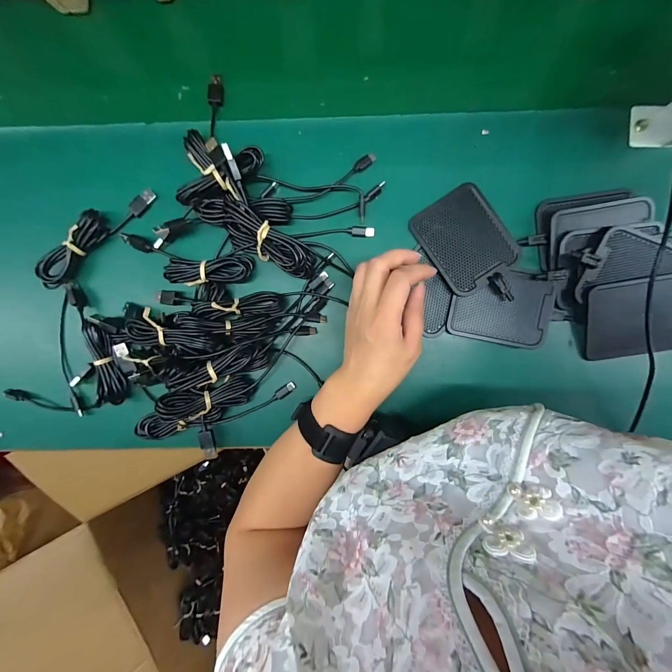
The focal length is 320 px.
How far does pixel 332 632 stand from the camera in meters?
0.188

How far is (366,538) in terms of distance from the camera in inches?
8.54

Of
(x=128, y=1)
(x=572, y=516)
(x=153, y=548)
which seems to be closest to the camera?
(x=572, y=516)

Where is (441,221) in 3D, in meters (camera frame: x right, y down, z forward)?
(0.110, -0.119, 0.336)

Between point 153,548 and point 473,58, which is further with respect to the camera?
point 153,548

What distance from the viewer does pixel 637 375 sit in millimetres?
310

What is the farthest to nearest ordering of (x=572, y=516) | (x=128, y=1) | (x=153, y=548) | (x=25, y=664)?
(x=153, y=548)
(x=25, y=664)
(x=128, y=1)
(x=572, y=516)

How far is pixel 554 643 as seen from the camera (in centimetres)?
13.3

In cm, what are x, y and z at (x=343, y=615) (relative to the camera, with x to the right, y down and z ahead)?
(0.5, 16.8, 19.4)

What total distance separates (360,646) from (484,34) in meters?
0.577

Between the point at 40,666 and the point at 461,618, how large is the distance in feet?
2.887

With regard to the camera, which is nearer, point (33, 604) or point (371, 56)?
point (371, 56)

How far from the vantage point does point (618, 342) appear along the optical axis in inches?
12.41

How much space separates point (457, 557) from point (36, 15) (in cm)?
65.2

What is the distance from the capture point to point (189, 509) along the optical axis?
2.707 ft

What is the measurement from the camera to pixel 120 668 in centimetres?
65.6

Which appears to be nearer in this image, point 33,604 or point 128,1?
point 128,1

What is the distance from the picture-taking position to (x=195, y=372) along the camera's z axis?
0.974 feet

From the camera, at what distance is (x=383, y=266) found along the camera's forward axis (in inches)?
10.73

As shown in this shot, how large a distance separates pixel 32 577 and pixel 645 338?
3.239 ft

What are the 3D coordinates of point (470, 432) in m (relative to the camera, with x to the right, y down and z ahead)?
(0.103, 0.073, 0.246)

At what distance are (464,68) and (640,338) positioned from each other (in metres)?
0.367

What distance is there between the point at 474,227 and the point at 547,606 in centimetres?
30.4
